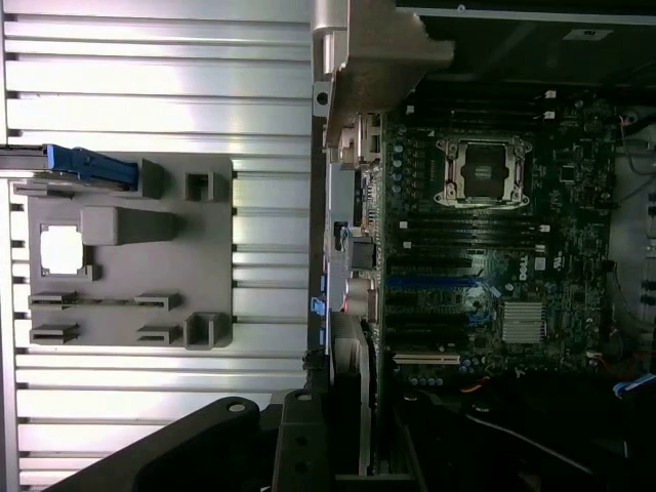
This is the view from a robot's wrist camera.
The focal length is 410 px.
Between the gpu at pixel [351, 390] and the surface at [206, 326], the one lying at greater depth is the surface at [206, 326].
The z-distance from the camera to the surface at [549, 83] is 413 millimetres.
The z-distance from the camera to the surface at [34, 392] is 453 millimetres.
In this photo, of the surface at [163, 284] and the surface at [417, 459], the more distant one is the surface at [163, 284].
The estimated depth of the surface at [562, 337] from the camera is 438 millimetres.
